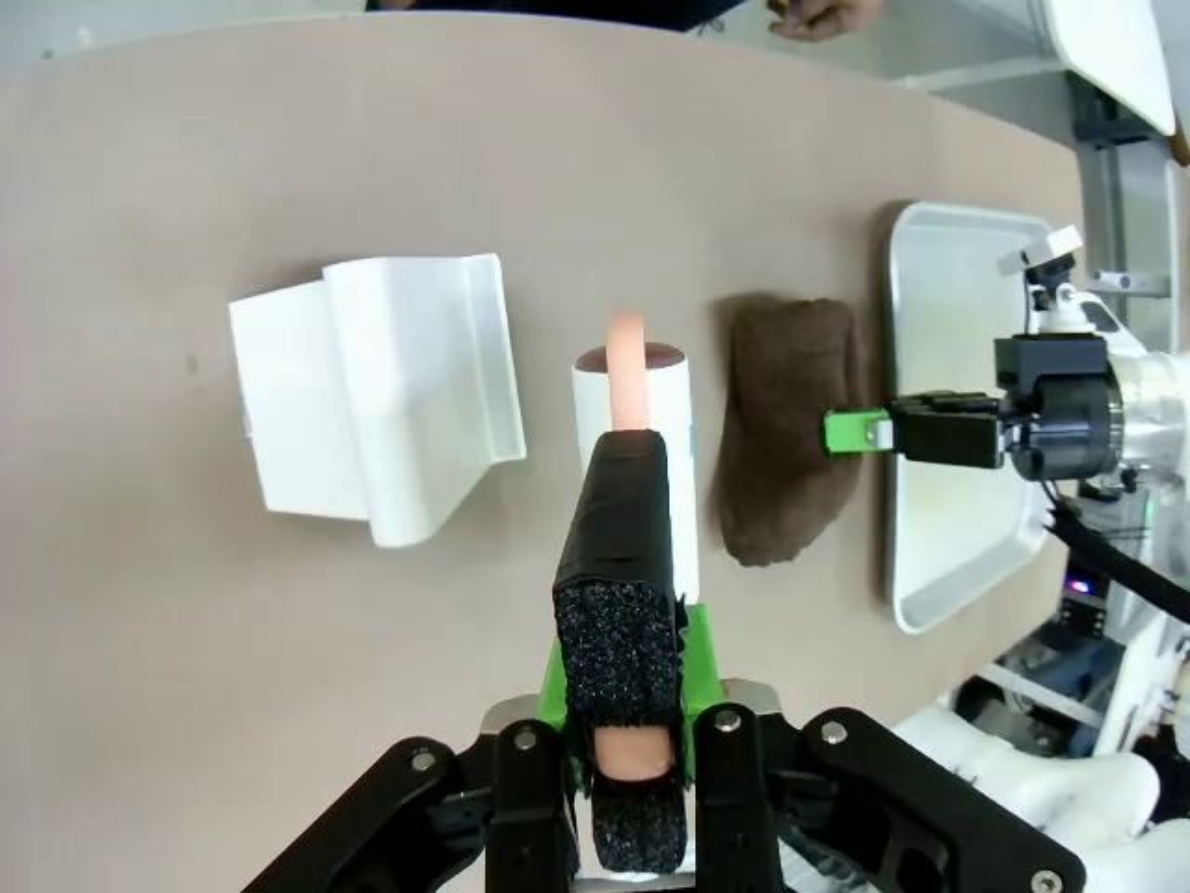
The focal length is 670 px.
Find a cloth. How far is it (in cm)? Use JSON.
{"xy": [785, 449], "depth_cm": 41.3}
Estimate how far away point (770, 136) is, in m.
0.405
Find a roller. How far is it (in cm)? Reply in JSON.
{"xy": [636, 449], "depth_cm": 15.3}
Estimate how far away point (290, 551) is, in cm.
31.7
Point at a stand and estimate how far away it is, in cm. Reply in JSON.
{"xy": [380, 395], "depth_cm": 23.6}
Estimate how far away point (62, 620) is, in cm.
26.0
